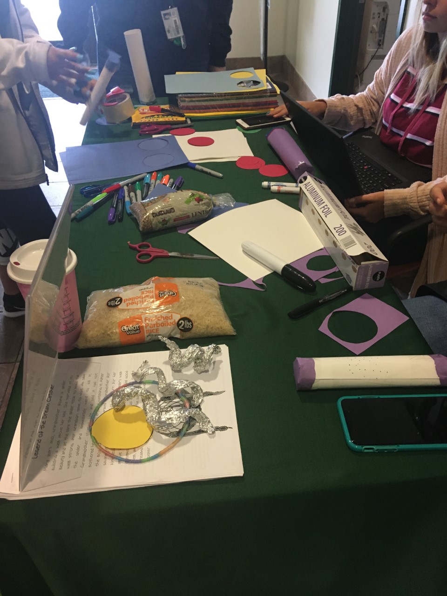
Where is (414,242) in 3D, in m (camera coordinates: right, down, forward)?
(0.63, -0.18, 1.36)

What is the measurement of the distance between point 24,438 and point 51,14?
17.0 ft

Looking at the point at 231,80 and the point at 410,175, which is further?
the point at 231,80

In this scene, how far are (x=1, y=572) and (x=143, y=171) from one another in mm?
1049

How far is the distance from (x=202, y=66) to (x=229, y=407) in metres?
1.93

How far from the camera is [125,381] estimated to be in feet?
2.20

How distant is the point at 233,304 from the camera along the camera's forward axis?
0.83 m

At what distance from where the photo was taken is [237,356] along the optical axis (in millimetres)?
719

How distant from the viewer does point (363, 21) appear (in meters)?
2.98

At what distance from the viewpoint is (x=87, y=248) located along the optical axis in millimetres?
992

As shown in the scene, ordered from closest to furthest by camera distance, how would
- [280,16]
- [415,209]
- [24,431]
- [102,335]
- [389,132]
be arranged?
[24,431] → [102,335] → [415,209] → [389,132] → [280,16]

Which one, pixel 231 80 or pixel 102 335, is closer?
pixel 102 335

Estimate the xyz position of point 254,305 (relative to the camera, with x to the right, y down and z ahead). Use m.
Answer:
(0.06, 0.02, 0.82)

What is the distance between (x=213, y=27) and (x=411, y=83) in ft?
3.53

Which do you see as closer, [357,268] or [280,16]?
[357,268]

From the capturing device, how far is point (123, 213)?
1.11 m

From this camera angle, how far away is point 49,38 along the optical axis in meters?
4.64

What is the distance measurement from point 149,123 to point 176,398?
1249mm

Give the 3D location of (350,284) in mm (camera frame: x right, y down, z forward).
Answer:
(262, -28, 851)

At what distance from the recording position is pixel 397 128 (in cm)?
146

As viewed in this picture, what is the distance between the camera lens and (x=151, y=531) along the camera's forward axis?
21.4 inches

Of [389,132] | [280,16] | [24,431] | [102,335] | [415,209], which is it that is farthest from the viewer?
[280,16]

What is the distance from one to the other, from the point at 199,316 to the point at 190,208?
39cm
